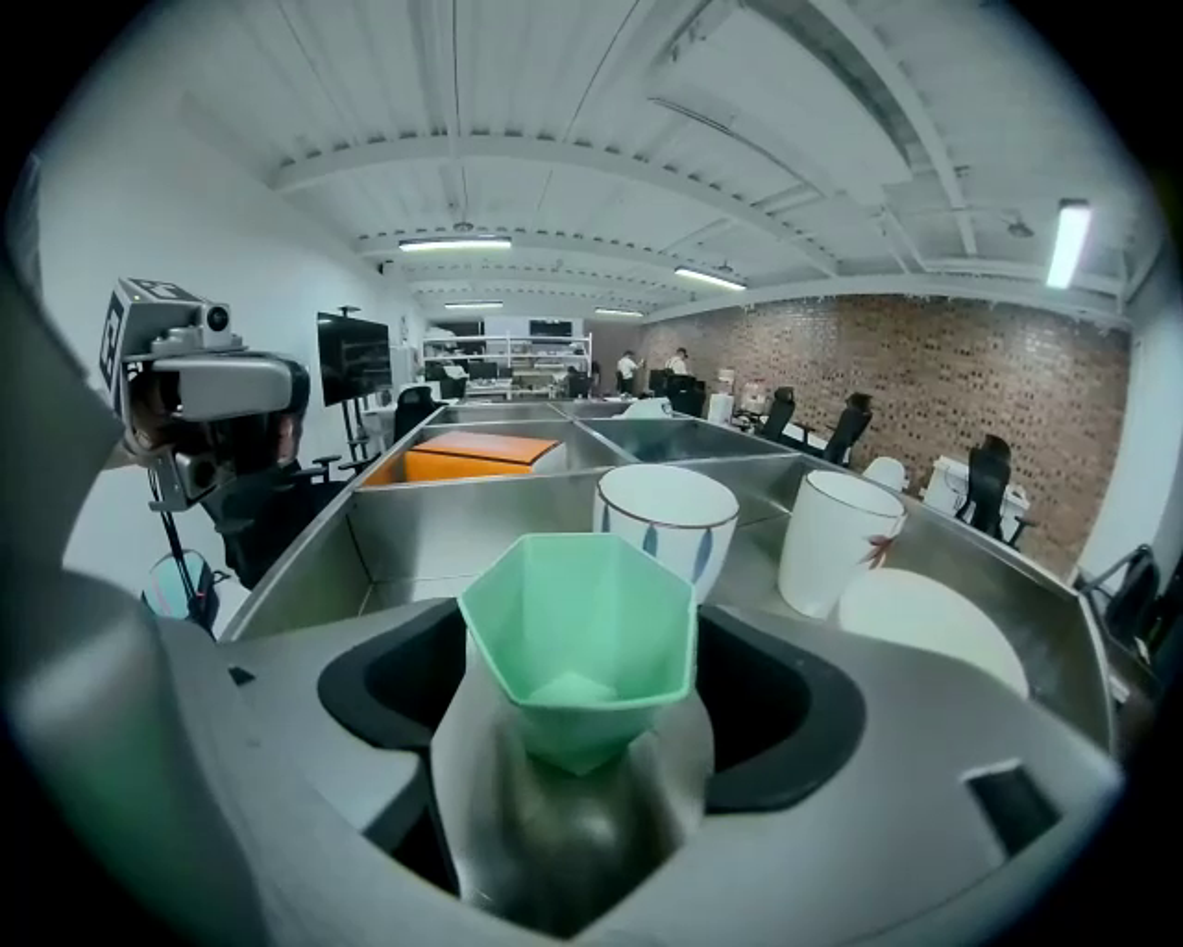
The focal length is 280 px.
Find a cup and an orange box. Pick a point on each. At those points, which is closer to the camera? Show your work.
Cup: pixel (642, 498), depth ≈ 15.1 cm
Orange box: pixel (453, 455), depth ≈ 26.2 cm
Depths: 15.1 < 26.2
Closer to the camera: cup
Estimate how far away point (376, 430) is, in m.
2.387
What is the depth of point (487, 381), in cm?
551.9
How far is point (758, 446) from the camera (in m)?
0.363
